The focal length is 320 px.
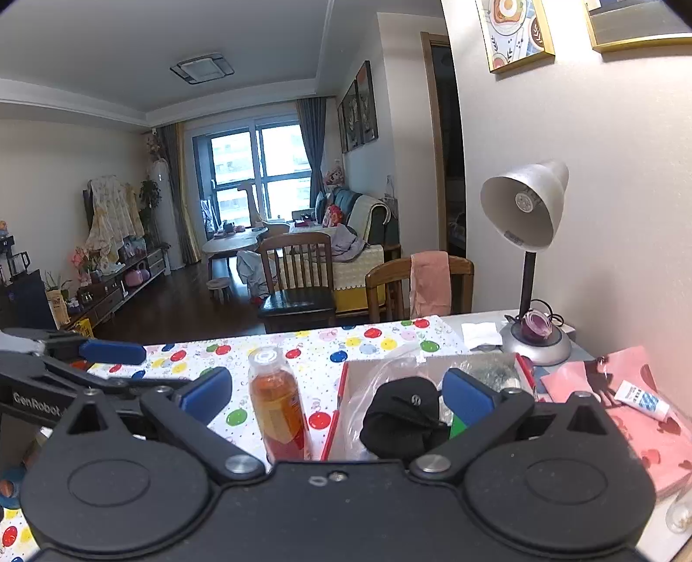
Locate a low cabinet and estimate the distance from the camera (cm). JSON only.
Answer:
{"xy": [115, 289], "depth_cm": 294.2}

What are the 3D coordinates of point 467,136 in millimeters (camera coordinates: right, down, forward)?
(467, -555, 1099)

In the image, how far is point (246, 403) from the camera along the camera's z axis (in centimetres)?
56.5

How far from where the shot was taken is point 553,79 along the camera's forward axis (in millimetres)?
571

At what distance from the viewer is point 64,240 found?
238.9 cm

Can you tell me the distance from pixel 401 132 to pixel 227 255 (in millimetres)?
2312

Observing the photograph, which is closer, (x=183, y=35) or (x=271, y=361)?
(x=271, y=361)

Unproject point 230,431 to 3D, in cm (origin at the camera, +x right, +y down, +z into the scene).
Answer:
(-19.7, 25.6, 49.0)

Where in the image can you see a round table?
(233,242)

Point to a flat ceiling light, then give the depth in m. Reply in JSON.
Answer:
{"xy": [203, 68], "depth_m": 2.722}

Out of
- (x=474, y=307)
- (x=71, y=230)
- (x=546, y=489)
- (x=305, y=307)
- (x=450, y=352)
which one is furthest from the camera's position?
(x=71, y=230)

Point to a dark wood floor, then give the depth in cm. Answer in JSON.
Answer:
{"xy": [181, 303], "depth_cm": 325.8}

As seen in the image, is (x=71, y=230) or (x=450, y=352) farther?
(x=71, y=230)

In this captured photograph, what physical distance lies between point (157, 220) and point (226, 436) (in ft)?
15.618

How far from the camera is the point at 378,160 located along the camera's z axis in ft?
8.337

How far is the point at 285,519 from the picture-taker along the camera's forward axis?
4.1cm

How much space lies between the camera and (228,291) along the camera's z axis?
3.394 meters

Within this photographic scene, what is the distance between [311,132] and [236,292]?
9.027 ft

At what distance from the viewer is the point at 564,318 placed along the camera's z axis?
28.32 inches

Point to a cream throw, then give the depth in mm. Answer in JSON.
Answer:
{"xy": [364, 215], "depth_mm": 2314}

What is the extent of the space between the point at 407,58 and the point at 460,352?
2105 millimetres

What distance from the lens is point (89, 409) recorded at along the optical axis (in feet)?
0.195
